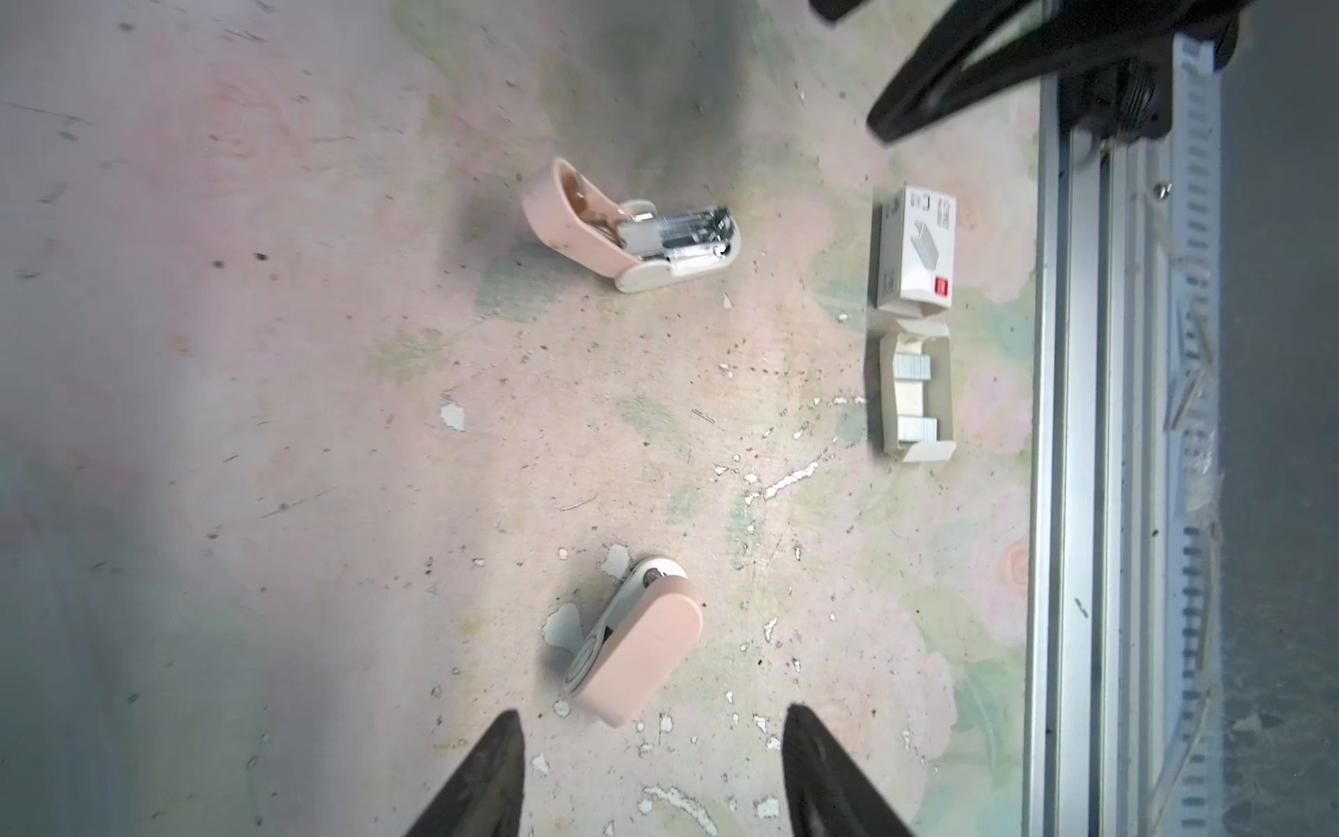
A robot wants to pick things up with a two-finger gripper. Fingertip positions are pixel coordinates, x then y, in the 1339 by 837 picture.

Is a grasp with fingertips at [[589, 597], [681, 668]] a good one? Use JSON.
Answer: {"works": true}

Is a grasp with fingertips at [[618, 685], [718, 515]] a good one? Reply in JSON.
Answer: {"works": false, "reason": "slips"}

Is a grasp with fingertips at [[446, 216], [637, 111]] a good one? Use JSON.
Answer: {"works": false, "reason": "slips"}

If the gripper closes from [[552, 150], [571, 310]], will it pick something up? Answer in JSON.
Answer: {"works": true}

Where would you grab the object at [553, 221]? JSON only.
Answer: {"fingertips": [[559, 139], [601, 316]]}

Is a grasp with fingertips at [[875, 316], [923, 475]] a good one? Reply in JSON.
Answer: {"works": true}

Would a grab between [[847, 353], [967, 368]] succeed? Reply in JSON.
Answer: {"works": true}

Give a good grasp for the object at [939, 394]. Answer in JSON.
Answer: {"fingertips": [[861, 391], [957, 393]]}

